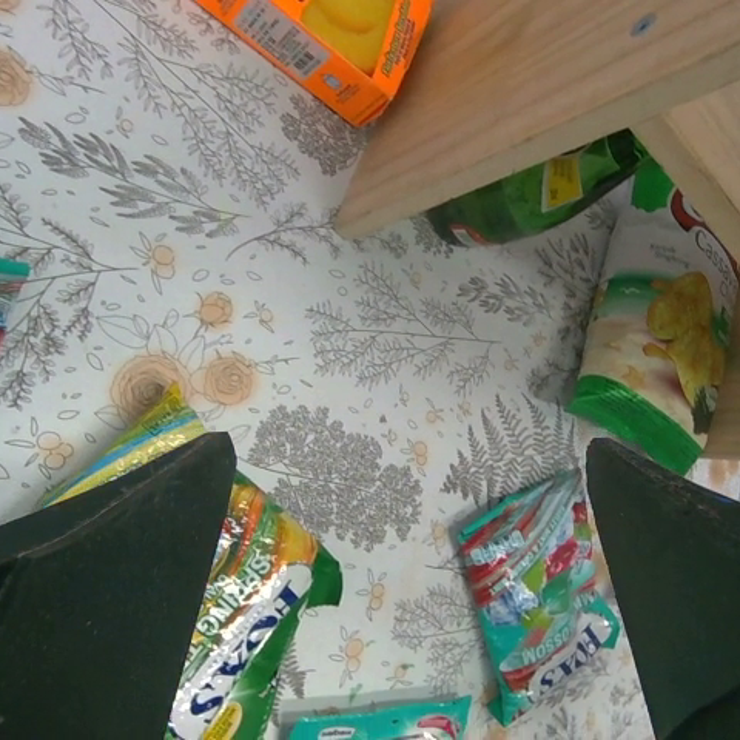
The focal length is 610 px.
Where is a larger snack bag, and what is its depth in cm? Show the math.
Pixel: (546, 620)
Edges: (510, 495), (558, 684)
Size in the image = √((558 − 510)² + (684 − 495)²) = 195 px
Actual size ≈ 14.4 cm
Distance from the camera = focal length × actual size ÷ size in the image = 610 × 14.4 ÷ 195 = 45.0 cm
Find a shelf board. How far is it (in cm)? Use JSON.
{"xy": [515, 84], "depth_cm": 27.9}
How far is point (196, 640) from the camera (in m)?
0.289
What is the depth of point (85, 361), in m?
0.289
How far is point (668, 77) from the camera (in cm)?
20.5
